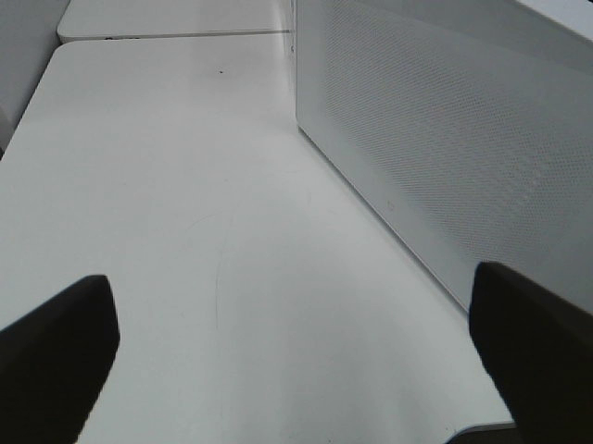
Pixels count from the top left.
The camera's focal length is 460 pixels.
Does the spot at pixel (183, 376) appear closer to the camera than the spot at pixel (261, 217) in this picture? (Y/N)
Y
Please tell me whether the spot at pixel (464, 141) or the spot at pixel (249, 350) is farther from the camera. Answer in a sentence.
Looking at the spot at pixel (464, 141) and the spot at pixel (249, 350), the one further back is the spot at pixel (249, 350).
whether the spot at pixel (152, 107) is farther from the viewer than the spot at pixel (345, 51)
(Y/N)
Y
